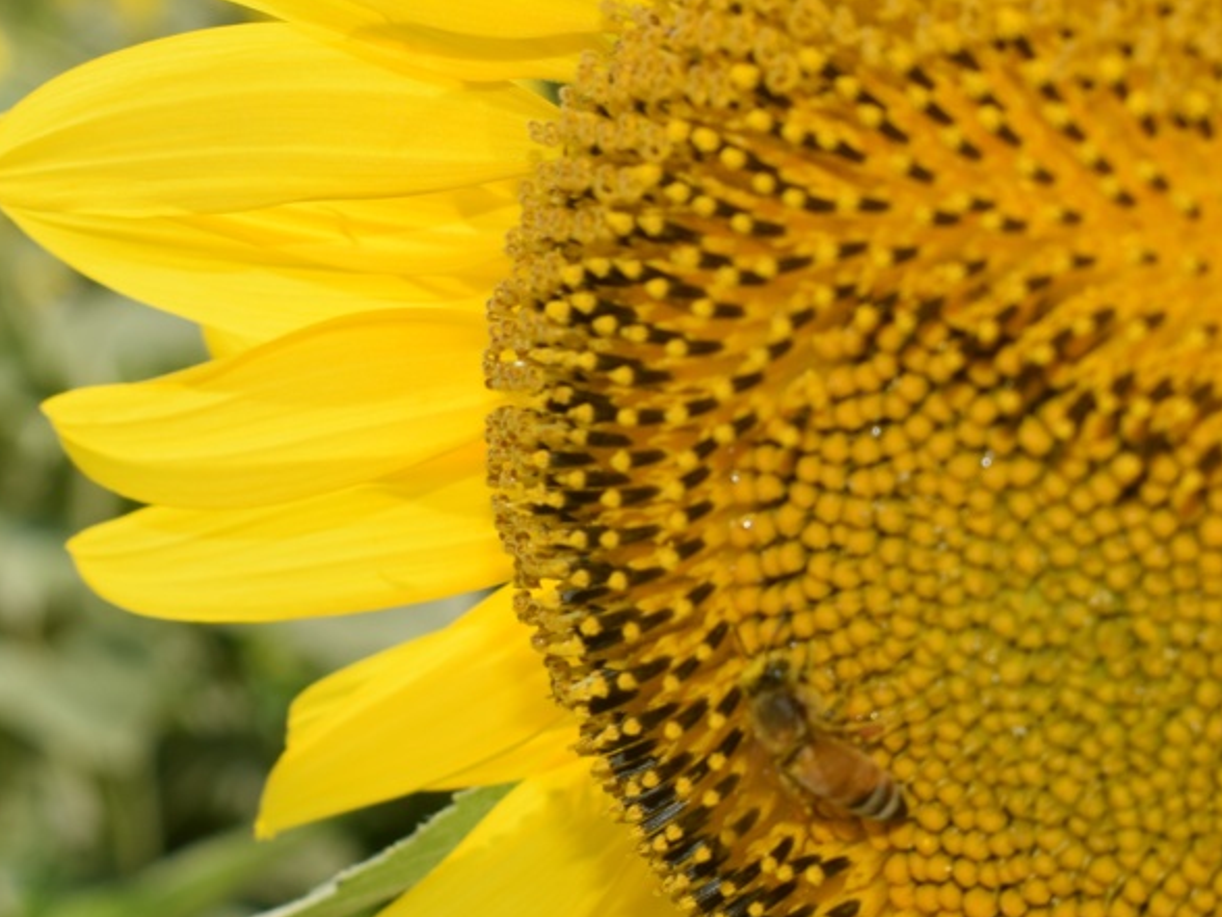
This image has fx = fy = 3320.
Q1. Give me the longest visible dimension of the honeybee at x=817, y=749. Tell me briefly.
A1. Probably 1.3 centimeters.

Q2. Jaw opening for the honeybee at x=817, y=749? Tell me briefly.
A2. About 0.6 centimeters across.

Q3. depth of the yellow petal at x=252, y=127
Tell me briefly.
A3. 22.5 centimeters.

